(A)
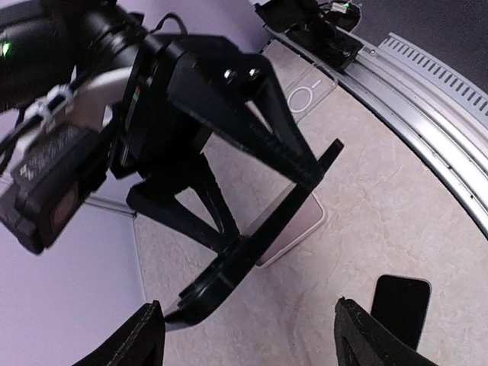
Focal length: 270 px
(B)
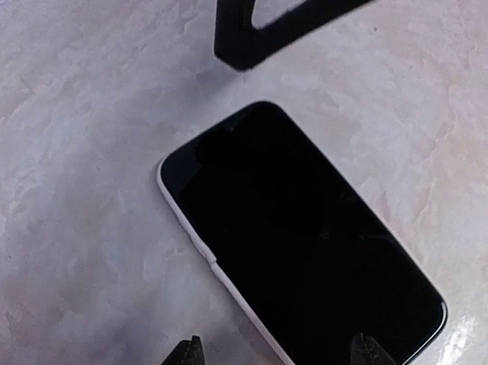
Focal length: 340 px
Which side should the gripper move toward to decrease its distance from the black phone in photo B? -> right
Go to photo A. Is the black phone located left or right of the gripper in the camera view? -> right
